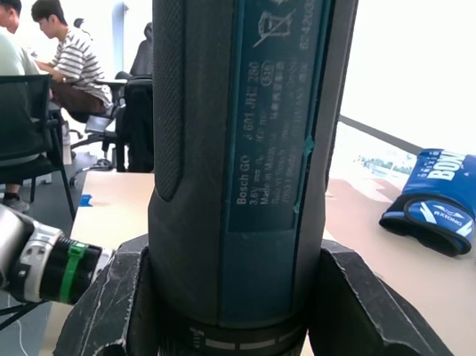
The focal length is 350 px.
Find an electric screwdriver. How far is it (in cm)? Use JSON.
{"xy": [250, 65], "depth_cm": 5.4}
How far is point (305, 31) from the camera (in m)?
0.054
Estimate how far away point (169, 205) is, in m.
0.065
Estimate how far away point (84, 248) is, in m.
0.302
